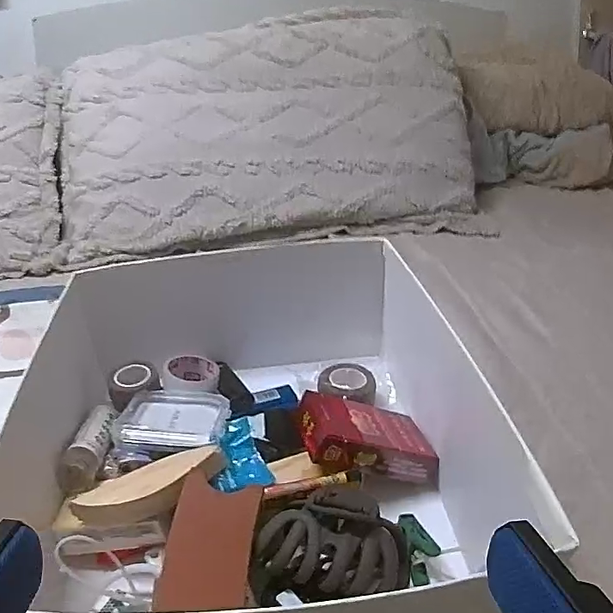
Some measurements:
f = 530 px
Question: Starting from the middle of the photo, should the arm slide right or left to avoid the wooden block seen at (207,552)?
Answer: right

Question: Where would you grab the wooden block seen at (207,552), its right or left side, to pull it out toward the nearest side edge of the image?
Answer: left

